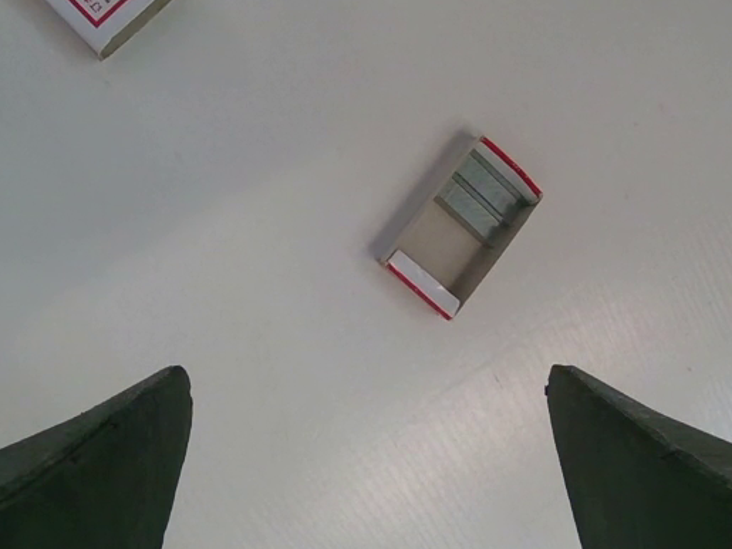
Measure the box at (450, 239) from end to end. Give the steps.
Physical span ≈ 7.0 cm
Endpoints: (413, 290), (511, 159)
Span in pixels = √((511 - 413)² + (290 - 159)²) = 164 px
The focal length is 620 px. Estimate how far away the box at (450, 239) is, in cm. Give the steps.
Depth = focal length × physical span / span in pixels = 620 × 7.0 / 164 = 26.5 cm
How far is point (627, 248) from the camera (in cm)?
28.9
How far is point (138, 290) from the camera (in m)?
0.23
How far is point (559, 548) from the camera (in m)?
0.30
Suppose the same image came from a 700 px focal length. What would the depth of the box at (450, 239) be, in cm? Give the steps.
Depth = focal length × physical span / span in pixels = 700 × 7.0 / 164 = 29.9 cm
